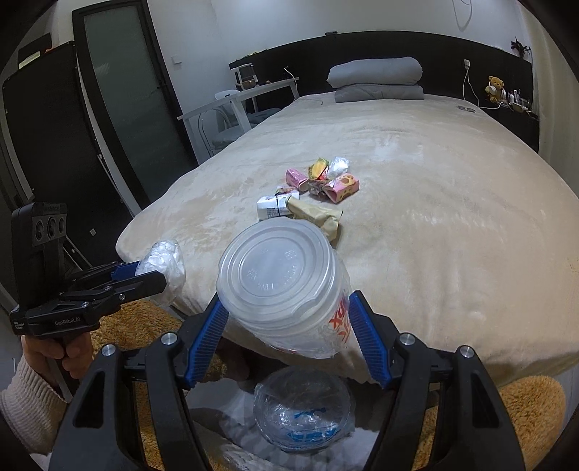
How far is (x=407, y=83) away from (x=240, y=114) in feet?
3.698

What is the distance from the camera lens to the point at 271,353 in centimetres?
35.3

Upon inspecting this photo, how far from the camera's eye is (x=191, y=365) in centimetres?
6.4

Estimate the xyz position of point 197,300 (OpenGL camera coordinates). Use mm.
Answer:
(-153, -103, -353)

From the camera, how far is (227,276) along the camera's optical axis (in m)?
0.105

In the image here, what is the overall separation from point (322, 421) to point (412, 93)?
1739mm

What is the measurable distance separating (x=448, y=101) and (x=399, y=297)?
1653 millimetres

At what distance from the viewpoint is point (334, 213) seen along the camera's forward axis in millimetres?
316

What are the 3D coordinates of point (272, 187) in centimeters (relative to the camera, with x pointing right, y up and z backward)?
(-3.2, 12.2, -50.6)

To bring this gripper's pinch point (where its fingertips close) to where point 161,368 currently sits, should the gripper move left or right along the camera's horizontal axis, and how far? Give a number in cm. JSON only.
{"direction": "left", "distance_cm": 4.3}

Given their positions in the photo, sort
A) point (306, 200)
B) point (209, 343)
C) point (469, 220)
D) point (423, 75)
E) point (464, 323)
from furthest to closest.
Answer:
point (423, 75)
point (306, 200)
point (469, 220)
point (464, 323)
point (209, 343)

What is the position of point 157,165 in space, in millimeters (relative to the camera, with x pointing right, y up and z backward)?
(-965, 562, -1387)

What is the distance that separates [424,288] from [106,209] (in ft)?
4.721

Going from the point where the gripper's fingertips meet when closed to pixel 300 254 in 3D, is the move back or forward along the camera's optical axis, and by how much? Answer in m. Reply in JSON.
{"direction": "back", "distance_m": 0.032}

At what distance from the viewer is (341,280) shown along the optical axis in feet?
0.331

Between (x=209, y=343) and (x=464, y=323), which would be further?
(x=464, y=323)

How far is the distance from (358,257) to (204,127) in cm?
172.5

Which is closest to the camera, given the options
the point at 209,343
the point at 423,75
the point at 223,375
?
the point at 209,343

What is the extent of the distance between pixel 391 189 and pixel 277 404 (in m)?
0.648

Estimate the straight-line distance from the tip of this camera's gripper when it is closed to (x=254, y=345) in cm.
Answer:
27.3

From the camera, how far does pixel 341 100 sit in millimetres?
1284

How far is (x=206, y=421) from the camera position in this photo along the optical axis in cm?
52.8

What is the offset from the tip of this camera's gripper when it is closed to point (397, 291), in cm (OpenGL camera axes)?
(14.0, -2.8, -12.4)

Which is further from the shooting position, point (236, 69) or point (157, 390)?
point (236, 69)

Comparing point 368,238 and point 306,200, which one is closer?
point 368,238

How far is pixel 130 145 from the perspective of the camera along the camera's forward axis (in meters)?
1.144

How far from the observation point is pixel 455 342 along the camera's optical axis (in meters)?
0.183
